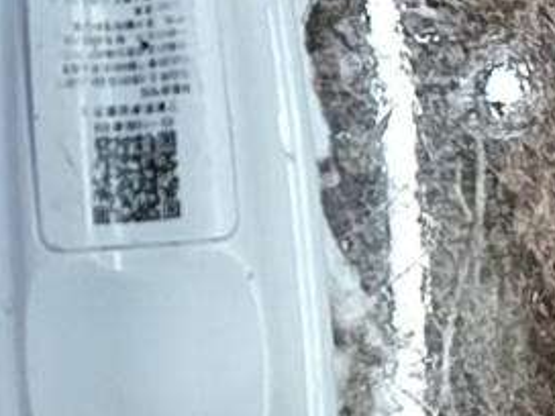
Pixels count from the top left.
| the point at [543, 139] distance from lens | 11.7cm. |
| true distance the point at [543, 139] to the remote control at [149, 376] | 7.8cm. |
| depth reading for the point at [472, 119] | 11.5cm. |
| more remote of the remote control at [149, 376] and the point at [398, 361] | The point at [398, 361]. |
| depth to the point at [247, 151] | 8.7cm. |
